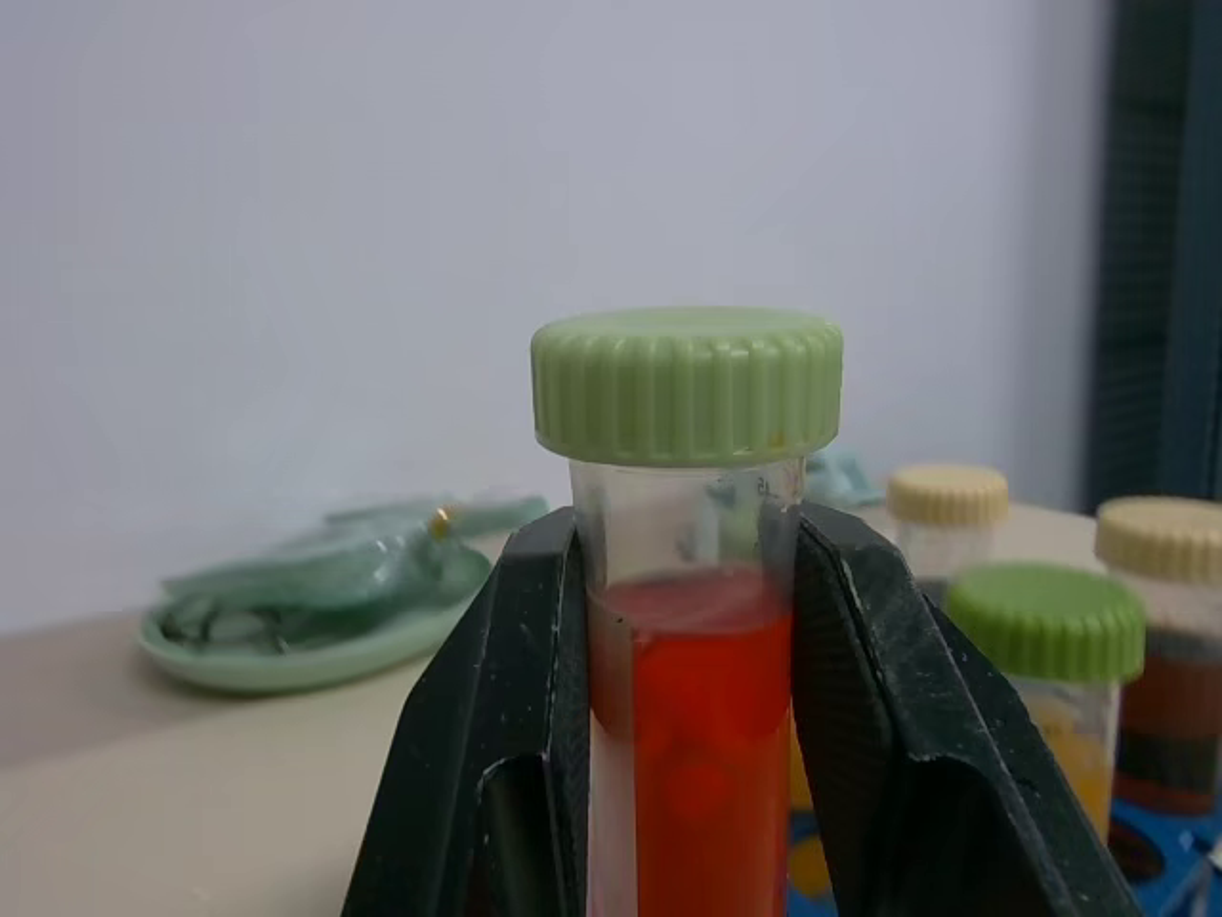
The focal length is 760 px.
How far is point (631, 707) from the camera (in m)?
0.083
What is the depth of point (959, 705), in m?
0.060
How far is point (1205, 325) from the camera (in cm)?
87.2
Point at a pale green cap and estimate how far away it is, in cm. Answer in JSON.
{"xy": [697, 386], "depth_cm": 6.8}
